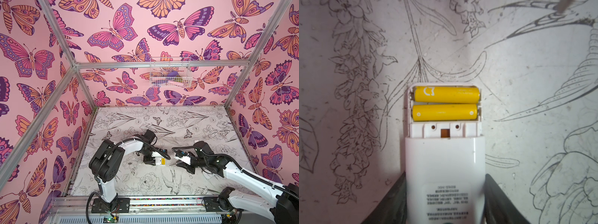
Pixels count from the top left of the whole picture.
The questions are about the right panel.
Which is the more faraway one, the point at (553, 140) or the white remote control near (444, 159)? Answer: the point at (553, 140)
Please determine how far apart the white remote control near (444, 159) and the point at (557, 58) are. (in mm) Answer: 116 mm
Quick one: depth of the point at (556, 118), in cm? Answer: 10.6 cm
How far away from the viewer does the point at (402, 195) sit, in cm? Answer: 7.7 cm
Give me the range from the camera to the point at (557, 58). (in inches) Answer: 4.1 in
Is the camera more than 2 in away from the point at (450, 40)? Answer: yes
